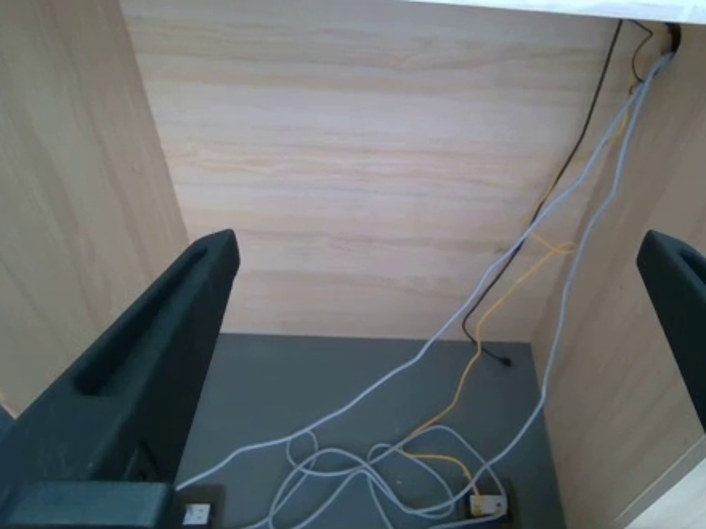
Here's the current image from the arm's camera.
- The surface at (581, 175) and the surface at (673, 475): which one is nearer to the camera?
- The surface at (673, 475) is closest.
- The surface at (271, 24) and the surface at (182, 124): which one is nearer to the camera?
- The surface at (271, 24) is closest.
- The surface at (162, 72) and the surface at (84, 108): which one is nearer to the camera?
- The surface at (84, 108) is closest.
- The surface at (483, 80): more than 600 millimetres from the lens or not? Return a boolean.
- True
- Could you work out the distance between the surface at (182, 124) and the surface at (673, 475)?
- I'd say 868 millimetres.
